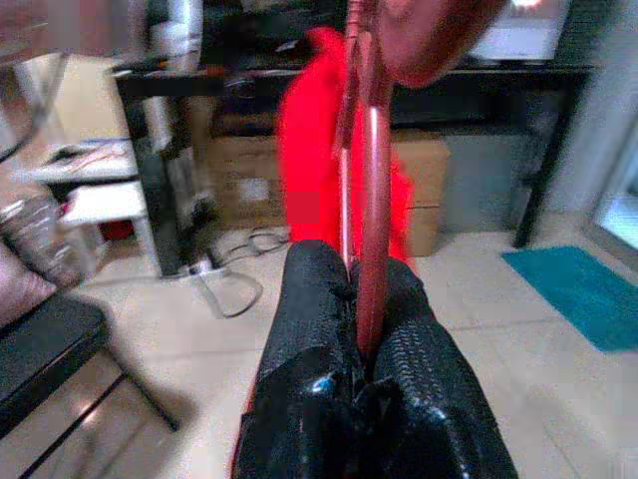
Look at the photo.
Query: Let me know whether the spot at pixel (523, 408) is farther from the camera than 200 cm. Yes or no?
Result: no
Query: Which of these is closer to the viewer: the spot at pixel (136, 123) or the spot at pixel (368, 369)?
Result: the spot at pixel (368, 369)
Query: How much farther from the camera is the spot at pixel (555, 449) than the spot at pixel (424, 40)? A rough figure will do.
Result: 80 cm
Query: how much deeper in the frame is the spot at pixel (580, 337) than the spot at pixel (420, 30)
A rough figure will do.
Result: 105 cm
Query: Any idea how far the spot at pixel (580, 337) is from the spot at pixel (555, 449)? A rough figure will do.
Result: 37 cm
